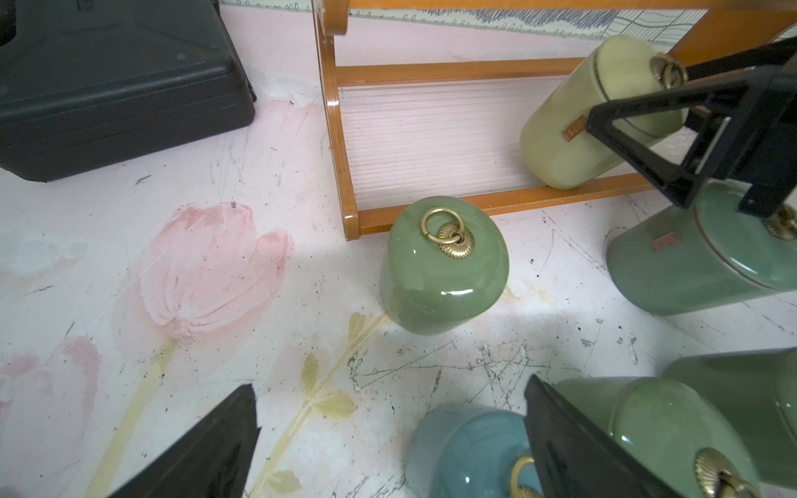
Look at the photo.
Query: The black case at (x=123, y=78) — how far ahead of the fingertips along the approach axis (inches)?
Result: 6.9 in.
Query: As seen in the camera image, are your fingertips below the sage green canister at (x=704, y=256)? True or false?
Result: True.
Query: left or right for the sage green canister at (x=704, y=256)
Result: Right.
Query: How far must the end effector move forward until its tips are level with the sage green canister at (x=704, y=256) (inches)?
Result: 4.2 in.
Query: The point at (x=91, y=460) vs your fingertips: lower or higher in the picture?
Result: Lower.
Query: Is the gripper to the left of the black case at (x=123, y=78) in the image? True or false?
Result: False.
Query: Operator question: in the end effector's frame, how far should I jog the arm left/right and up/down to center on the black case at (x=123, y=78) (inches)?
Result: Left by 7.9 in / up by 3.8 in.
